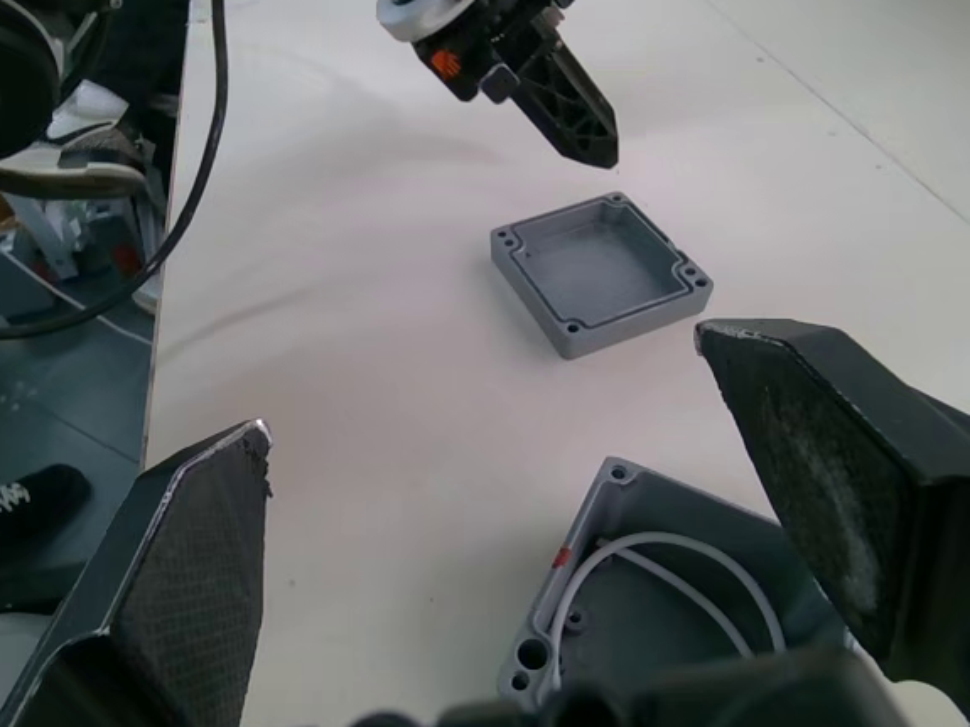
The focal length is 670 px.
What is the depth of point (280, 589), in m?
0.213
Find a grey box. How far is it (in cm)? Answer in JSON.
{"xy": [601, 277], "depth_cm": 30.2}
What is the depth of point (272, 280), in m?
0.311
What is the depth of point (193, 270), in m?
0.314
